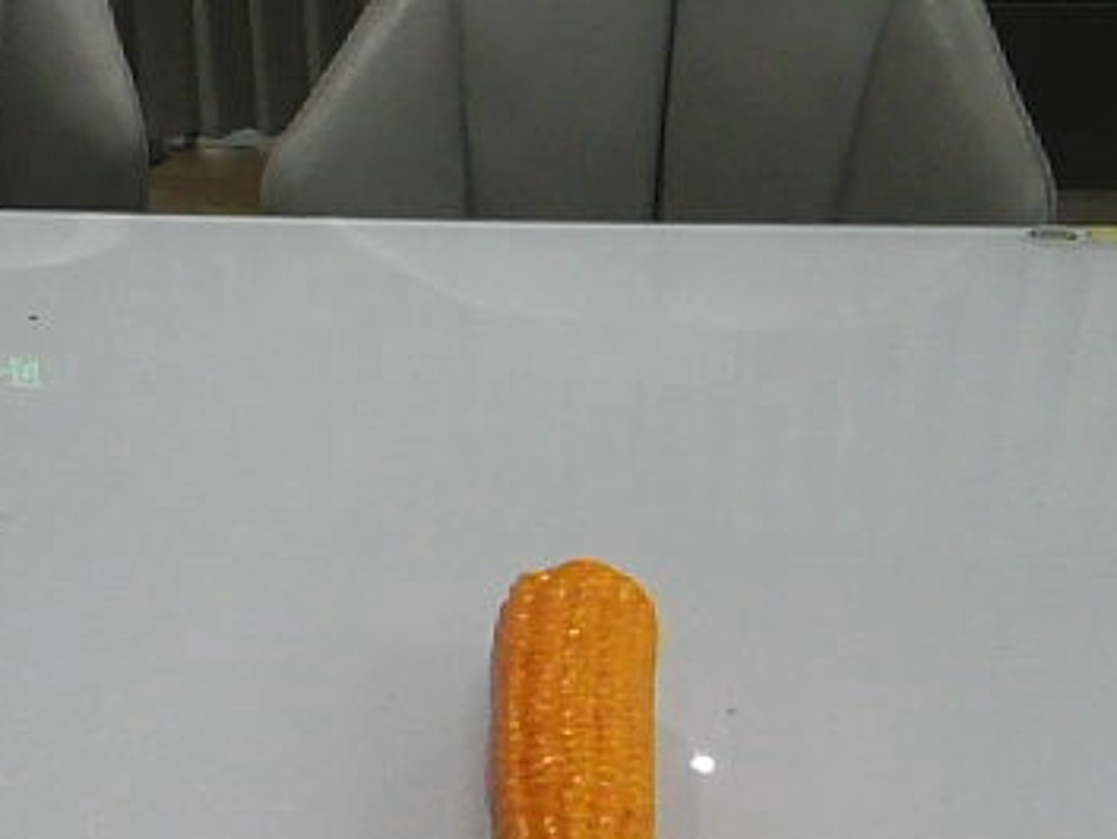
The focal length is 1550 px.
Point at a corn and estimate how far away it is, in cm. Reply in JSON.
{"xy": [577, 625], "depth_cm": 41.0}
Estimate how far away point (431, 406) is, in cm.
64.8
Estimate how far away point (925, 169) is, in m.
0.935
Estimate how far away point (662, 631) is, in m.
0.485
